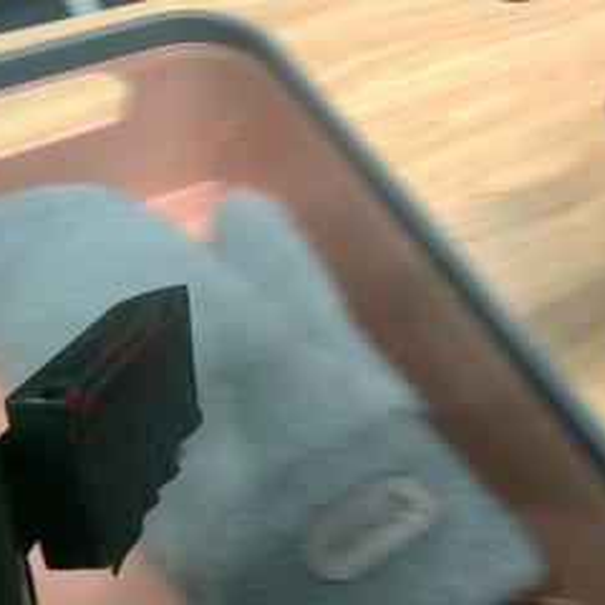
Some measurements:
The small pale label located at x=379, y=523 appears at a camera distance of 143 mm.
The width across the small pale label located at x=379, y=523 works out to 18 mm.
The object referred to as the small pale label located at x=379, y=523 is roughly 39 mm long.
